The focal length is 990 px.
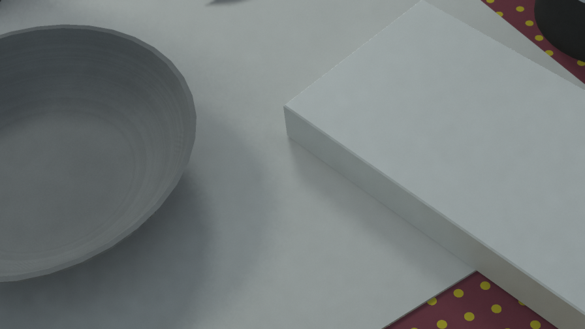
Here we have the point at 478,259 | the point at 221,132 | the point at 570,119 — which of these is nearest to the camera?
the point at 478,259

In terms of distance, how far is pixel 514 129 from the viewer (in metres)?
0.482

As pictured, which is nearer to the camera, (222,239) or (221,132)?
(222,239)

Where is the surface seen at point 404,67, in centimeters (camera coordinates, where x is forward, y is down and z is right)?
(51.5, -5.0, 5.8)

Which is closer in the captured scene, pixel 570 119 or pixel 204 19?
pixel 570 119

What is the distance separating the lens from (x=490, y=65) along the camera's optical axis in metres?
0.511

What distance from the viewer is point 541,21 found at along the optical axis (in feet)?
1.824

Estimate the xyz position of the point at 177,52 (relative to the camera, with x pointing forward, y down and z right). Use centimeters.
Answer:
(57.2, -6.5, -6.6)

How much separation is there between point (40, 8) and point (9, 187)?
0.474 ft

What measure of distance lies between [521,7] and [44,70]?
0.900 ft

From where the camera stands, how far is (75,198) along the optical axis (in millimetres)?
503

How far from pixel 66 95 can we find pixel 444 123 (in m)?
0.208

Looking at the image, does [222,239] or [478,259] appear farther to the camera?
[222,239]

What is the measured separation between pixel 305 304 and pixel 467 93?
137 millimetres

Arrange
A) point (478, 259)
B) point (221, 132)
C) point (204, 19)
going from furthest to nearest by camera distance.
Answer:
1. point (204, 19)
2. point (221, 132)
3. point (478, 259)

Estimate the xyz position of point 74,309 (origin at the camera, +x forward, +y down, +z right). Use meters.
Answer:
(0.465, 0.068, -0.102)

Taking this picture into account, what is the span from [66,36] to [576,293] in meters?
0.300

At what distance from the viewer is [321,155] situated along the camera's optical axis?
19.96 inches

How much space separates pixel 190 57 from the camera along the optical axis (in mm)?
569

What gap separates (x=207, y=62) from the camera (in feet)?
1.852

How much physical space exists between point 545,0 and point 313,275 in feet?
0.678

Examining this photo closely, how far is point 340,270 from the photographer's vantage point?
46.7cm

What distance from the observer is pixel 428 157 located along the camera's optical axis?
47.5 centimetres
